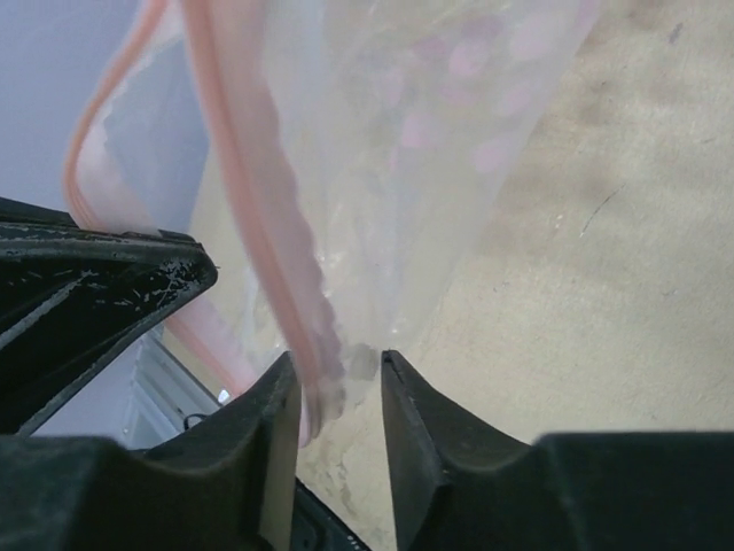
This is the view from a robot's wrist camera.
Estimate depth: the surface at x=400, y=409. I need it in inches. 4.0 in
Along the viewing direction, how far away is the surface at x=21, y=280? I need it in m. 0.113 m
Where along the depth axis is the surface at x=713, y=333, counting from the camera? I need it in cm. 24.0 cm
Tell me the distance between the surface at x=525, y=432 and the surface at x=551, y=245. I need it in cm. 11.1 cm
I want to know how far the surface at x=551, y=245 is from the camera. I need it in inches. 11.8 in
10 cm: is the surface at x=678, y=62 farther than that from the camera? Yes
